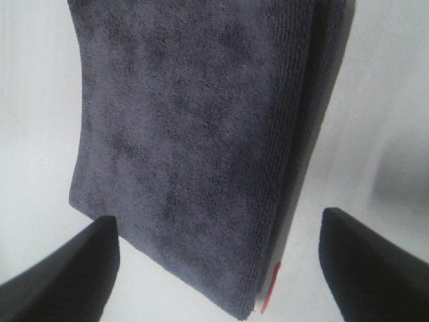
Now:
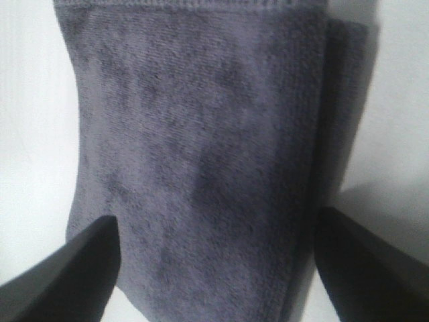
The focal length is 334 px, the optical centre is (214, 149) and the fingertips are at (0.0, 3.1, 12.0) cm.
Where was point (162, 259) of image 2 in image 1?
[168, 202]
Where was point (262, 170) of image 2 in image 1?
[259, 113]
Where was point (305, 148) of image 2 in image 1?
[295, 92]
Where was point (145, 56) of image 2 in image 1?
[153, 23]
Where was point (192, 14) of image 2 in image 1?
out of view
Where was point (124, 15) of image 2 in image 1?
out of view
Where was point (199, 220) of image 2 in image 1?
[202, 164]
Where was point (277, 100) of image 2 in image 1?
[274, 54]
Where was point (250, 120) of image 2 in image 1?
[249, 74]
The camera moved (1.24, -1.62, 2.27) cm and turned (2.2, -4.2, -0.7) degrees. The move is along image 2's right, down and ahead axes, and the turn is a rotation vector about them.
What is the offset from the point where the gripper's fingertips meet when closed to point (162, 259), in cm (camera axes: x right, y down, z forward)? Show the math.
Same point in image 1: (168, 202)
Lens distortion: small
Without the rotation = (168, 202) rotated by (-2.2, 4.2, 0.7) degrees = (192, 214)
Parallax in y = 214 - 259 = -45 px
Pixels from centre = 214 - 149 = 65 px
Depth = (focal length × move down - pixels from centre × move ahead) / parallax = (334 × (-1.62) - 65 × 2.27) / (-45) = (-541.08 - 147.55) / (-45) = -688.63 / (-45) = 15.3 cm
Right of the camera = (x - centre x) × depth / focal length = (162 - 214) × 15.3 / 334 = -2.4 cm
Down from the camera = (y - centre y) × depth / focal length = (259 - 149) × 15.3 / 334 = 5.0 cm
From the fingertips = (right, down, depth) - fingertips = (-2.4, 5.0, 15.3) - (0.0, 3.1, 12.0) = (-2.4, 1.9, 3.3) cm
Between the fingers? no
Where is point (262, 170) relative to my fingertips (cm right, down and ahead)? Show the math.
Same point in image 1: (259, 113)
Lens distortion: small
Without the rotation = (259, 113) rotated by (-2.2, 4.2, 0.7) degrees = (284, 126)
Parallax in y = 126 - 170 = -44 px
Pixels from centre = 126 - 149 = -23 px
Depth = (focal length × move down - pixels from centre × move ahead) / parallax = (334 × (-1.62) - (-23) × 2.27) / (-44) = (-541.08 - (-52.21)) / (-44) = -488.87 / (-44) = 11.1 cm
Right of the camera = (x - centre x) × depth / focal length = (262 - 214) × 11.1 / 334 = 1.6 cm
Down from the camera = (y - centre y) × depth / focal length = (170 - 149) × 11.1 / 334 = 0.7 cm
From the fingertips = (right, down, depth) - fingertips = (1.6, 0.7, 11.1) - (0.0, 3.1, 12.0) = (1.6, -2.4, -0.9) cm
Between the fingers? no
